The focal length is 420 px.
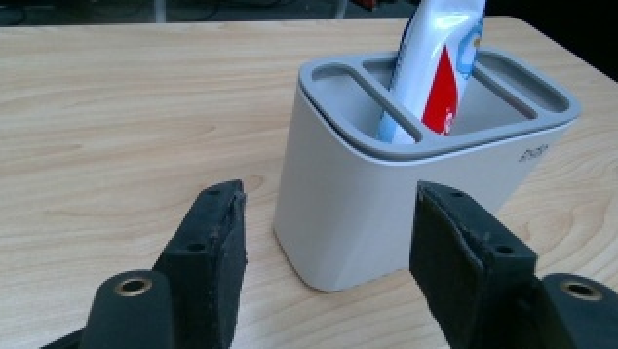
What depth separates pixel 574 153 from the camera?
41.9 centimetres

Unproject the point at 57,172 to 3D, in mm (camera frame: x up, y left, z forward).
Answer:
(1, 166, 270)

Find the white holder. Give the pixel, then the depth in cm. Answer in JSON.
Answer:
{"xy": [383, 199], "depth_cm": 18.9}

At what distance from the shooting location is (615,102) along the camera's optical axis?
1.695ft

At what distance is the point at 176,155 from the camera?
305 mm

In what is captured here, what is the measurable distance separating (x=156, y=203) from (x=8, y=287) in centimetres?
9.2

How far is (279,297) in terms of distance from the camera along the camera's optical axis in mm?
241

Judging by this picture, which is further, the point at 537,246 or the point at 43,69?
the point at 43,69

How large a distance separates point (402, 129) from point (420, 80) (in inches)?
1.48

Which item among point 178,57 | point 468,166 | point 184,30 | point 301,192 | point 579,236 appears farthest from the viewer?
point 184,30

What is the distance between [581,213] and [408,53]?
0.776 feet

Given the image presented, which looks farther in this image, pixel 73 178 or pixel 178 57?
pixel 178 57

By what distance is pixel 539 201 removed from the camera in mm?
354

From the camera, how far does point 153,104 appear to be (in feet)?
1.117

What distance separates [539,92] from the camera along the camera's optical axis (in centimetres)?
25.2

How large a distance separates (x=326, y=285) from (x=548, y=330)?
182 mm

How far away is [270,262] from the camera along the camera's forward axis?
0.842 feet

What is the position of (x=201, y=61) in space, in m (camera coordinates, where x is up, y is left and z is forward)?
(0.107, 0.102, 0.400)
